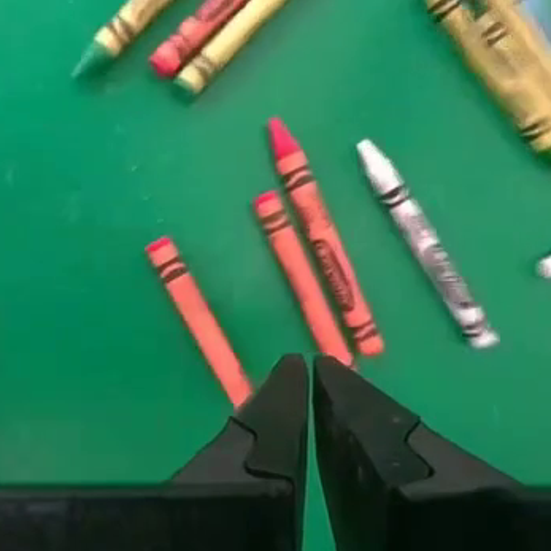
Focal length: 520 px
From the camera's view, which way should the red crayon at (x=180, y=43) not be slid if it is meant to get closer to the red-orange crayon at (x=292, y=162) sideways: right or left?
[a] left
[b] right
a
If the red-orange crayon at (x=292, y=162) were pushed straight away from the red crayon at (x=180, y=43), which way would it move from the camera's view, right or left?
[a] left
[b] right
b
